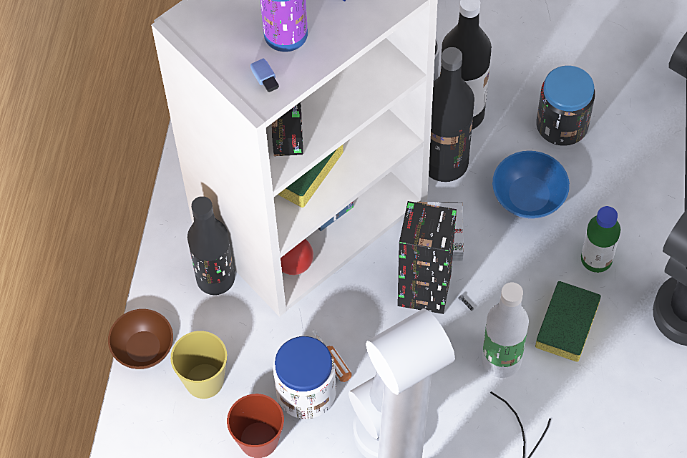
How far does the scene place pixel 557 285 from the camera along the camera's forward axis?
8.423ft

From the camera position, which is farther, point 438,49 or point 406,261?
point 438,49

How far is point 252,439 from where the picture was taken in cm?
248.8

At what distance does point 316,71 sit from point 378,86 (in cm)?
21.5

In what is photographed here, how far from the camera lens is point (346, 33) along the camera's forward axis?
2.166 metres

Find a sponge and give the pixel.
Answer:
(567, 321)

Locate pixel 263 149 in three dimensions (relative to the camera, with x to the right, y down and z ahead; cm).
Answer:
(-10.2, -10.1, 215.5)

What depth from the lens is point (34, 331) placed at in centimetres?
264.6

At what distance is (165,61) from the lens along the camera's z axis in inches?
87.77

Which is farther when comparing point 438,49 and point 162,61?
point 438,49

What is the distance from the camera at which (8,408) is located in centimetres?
255.5

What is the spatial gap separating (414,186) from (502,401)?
370mm

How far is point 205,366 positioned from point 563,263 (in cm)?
57.4

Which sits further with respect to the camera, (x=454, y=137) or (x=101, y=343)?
(x=101, y=343)

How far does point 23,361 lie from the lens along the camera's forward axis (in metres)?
2.601

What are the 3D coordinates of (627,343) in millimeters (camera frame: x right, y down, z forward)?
(429, 172, 2554)

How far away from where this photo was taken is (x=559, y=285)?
2.567 metres

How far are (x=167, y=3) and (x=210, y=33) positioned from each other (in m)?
1.183

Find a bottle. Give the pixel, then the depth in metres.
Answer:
(210, 249), 2.478 metres
